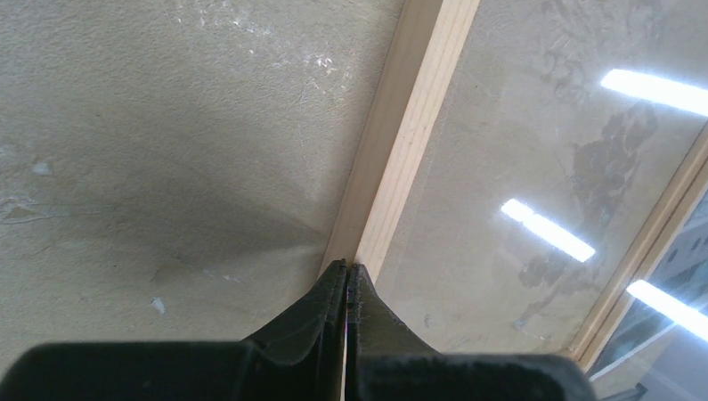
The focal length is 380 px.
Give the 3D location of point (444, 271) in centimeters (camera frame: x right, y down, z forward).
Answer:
(5.1, 4.0, 21.2)

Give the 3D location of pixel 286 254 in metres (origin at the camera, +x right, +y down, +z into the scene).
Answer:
(-0.027, 0.022, 0.154)

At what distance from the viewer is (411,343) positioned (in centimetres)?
7.5

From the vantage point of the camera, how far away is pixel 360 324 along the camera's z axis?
85mm

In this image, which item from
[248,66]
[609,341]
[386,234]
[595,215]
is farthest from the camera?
[609,341]

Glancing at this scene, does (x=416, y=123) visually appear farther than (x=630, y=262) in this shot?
No

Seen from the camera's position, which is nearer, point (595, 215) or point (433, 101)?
point (433, 101)

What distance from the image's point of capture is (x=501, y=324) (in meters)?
0.276

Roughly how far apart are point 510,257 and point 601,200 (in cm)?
9.0

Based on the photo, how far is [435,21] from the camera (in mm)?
122

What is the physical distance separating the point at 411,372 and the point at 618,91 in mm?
252

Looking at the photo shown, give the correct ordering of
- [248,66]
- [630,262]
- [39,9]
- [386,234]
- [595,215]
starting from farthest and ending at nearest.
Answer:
[630,262] > [595,215] > [386,234] > [248,66] > [39,9]

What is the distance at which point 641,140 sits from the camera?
25.6cm

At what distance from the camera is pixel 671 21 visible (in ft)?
0.695

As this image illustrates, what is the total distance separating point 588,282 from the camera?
0.321m

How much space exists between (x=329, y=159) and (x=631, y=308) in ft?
1.371

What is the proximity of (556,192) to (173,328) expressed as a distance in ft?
0.717

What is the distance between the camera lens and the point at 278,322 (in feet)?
0.289

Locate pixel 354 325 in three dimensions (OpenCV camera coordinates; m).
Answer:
(0.000, 0.028, 0.084)

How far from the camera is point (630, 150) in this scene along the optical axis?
25.6 cm

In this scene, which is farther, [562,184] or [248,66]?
[562,184]

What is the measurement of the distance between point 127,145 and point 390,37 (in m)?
0.090

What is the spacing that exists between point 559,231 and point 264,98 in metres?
0.222
